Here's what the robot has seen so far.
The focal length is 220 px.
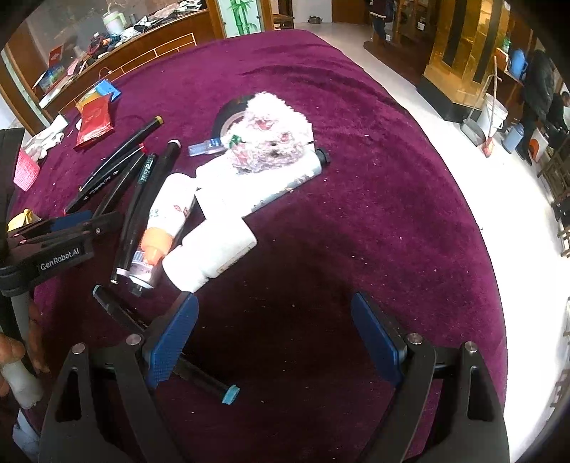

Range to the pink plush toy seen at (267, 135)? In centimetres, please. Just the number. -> 12.1
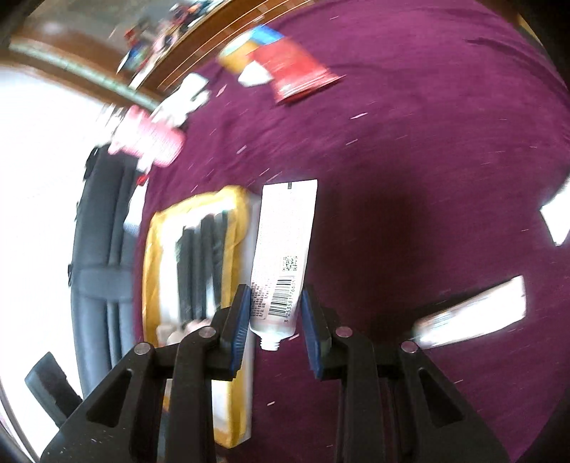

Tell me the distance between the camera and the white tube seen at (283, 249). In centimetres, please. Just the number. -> 11.9
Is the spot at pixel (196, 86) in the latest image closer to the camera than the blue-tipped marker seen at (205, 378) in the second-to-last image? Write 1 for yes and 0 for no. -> 0
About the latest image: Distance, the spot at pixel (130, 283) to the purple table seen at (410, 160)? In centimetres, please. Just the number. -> 123.5
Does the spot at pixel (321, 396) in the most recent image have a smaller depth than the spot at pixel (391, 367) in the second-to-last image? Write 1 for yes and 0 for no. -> 0
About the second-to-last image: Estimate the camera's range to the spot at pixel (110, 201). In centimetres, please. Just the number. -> 18.3
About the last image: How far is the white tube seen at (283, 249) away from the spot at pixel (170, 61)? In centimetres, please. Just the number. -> 126.9
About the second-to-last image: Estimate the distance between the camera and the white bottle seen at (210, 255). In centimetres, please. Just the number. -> 12.7
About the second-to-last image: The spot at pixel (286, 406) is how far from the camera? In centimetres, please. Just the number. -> 10.8
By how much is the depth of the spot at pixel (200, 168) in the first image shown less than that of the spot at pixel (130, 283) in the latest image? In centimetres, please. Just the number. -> 79.7
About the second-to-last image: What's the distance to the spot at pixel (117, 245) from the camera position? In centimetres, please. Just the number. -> 17.1
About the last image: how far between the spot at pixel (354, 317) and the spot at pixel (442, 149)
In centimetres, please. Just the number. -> 17.0
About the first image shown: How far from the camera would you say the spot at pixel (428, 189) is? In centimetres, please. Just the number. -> 15.3
